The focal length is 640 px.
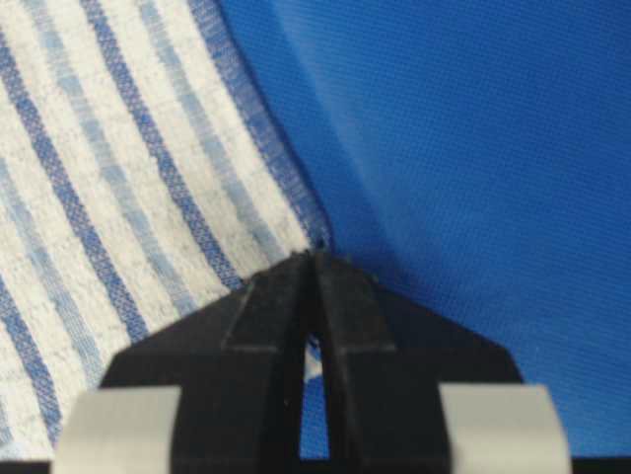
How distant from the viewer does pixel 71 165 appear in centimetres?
16.2

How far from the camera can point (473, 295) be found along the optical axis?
0.500 ft

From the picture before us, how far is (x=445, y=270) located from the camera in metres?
0.146

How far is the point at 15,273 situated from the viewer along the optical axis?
0.534 feet

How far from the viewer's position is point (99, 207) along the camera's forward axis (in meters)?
0.164

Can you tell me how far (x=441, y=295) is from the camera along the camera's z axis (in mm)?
154

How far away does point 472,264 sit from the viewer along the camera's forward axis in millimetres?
146

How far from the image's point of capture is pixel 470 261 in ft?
0.480
